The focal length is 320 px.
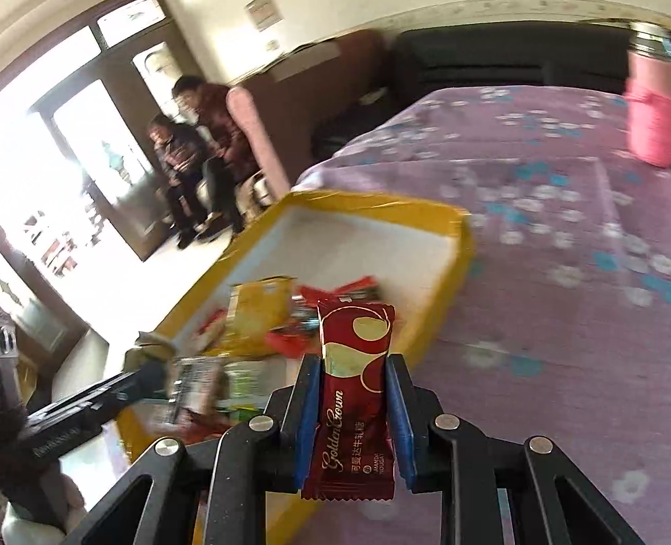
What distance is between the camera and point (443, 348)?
0.684 feet

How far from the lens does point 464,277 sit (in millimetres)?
241

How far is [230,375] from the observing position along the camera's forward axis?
23.7 cm

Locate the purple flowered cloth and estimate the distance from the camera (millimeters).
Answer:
(598, 288), 181 millimeters

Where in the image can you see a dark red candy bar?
(355, 391)

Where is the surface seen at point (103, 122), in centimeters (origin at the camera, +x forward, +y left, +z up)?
(210.2, 216.3, 140.3)

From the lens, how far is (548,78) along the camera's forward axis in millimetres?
909

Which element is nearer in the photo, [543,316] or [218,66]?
[543,316]

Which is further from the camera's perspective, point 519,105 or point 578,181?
point 519,105

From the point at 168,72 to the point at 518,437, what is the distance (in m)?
3.56

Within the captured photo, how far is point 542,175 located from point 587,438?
0.890 ft

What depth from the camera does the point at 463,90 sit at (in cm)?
56.6

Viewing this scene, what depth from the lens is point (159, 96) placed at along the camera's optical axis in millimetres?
2410

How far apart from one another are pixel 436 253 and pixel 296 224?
0.18 meters

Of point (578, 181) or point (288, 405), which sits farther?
point (578, 181)

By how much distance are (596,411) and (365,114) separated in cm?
148.3

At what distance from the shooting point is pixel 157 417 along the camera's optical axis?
22.5 centimetres

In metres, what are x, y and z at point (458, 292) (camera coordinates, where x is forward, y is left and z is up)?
(0.236, -0.097, -0.016)

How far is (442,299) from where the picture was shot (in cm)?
20.9
